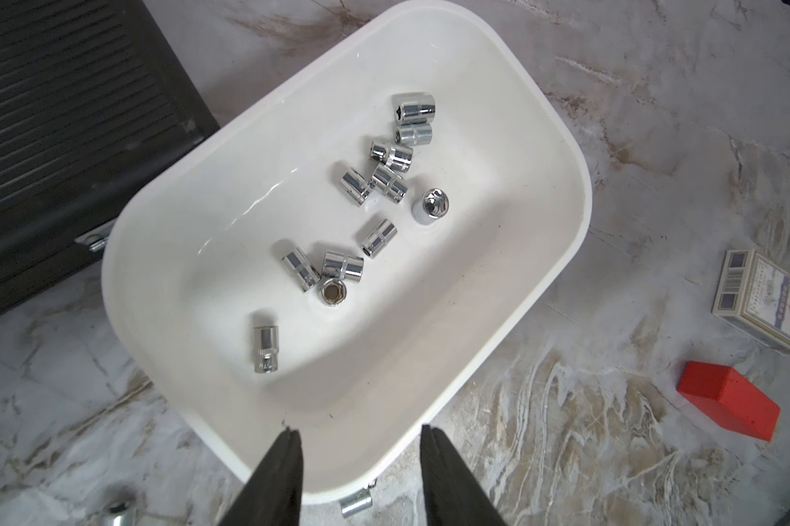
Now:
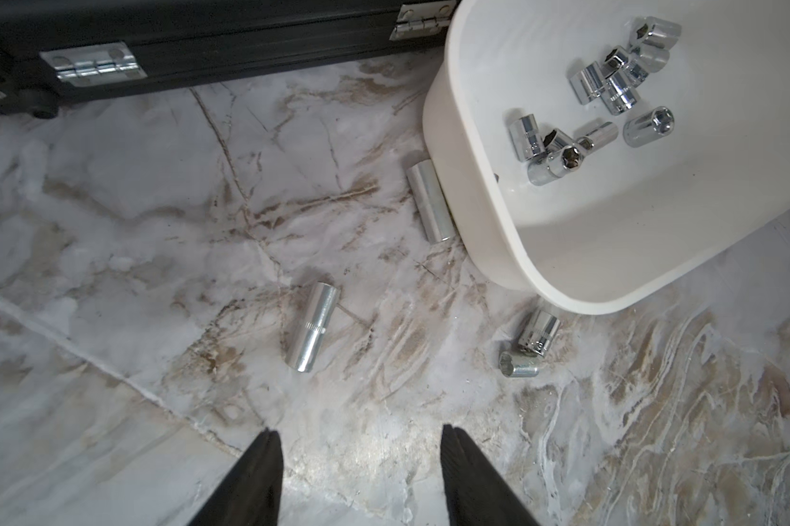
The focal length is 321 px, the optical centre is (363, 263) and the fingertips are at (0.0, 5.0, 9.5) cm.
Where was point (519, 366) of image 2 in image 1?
[348, 507]
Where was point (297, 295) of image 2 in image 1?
[95, 525]
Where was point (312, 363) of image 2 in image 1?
out of view
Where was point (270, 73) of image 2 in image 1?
[4, 312]
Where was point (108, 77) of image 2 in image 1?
out of view
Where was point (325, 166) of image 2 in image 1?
[91, 379]
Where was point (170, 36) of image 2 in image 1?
out of view
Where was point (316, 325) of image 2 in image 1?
out of view
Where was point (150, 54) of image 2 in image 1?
out of view
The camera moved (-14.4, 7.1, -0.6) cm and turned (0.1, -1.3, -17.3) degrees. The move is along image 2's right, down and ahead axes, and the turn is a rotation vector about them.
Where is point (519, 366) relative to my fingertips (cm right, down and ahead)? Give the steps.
In image 1: (348, 507)
Lens distortion: small
Without the rotation = (348, 507) rotated by (-0.1, 1.3, 17.3) degrees = (283, 493)
Parallax in x = 283 - 519 = -236 px
Pixels from centre = 283 - 363 = -80 px
Depth = (focal length * move right - pixels from centre * move ahead) / parallax = (321 * (-14.4) - (-80) * (-0.6)) / (-236) = (-4622.4 - 48) / (-236) = -4670.4 / (-236) = 19.8 cm
Right of the camera ~ 9.6 cm
Down from the camera ~ 5.9 cm
Offset = (right, down, depth) - fingertips = (9.6, 5.9, 19.8) - (0.0, 5.0, 9.5) = (9.6, 0.9, 10.3) cm
Between the fingers? no
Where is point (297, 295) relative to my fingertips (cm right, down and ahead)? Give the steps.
In image 1: (95, 525)
Lens distortion: small
Without the rotation = (95, 525) rotated by (-0.1, 1.3, 17.3) degrees = (43, 432)
Parallax in x = 43 - 297 = -254 px
Pixels from centre = 43 - 363 = -320 px
Depth = (focal length * move right - pixels from centre * move ahead) / parallax = (321 * (-14.4) - (-320) * (-0.6)) / (-254) = (-4622.4 - 192) / (-254) = -4814.4 / (-254) = 19.0 cm
Right of the camera ~ -3.9 cm
Down from the camera ~ 1.7 cm
Offset = (right, down, depth) - fingertips = (-3.9, 1.7, 19.0) - (0.0, 5.0, 9.5) = (-3.9, -3.3, 9.5) cm
Between the fingers? no
